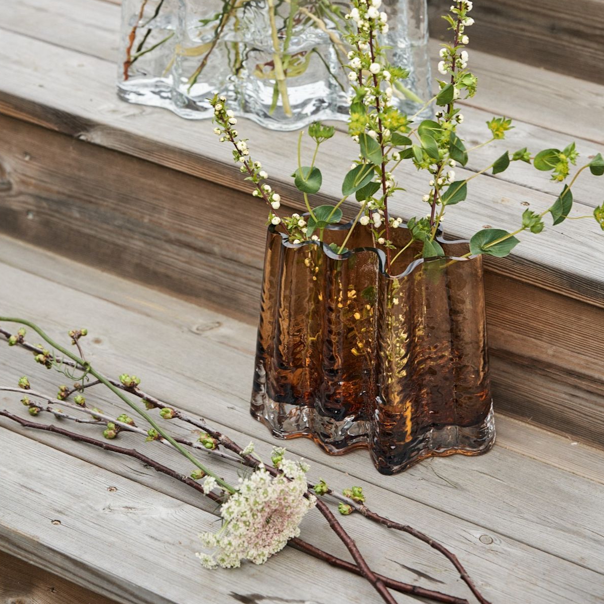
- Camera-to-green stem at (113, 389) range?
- approximately 1.19 m
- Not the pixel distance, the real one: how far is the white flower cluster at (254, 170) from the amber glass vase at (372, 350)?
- approximately 0.18 m
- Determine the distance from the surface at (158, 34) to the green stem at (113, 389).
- approximately 0.35 m
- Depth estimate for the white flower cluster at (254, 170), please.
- approximately 1.14 m
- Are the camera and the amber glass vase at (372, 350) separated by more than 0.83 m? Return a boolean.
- true
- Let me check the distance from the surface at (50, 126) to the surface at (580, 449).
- approximately 0.57 m
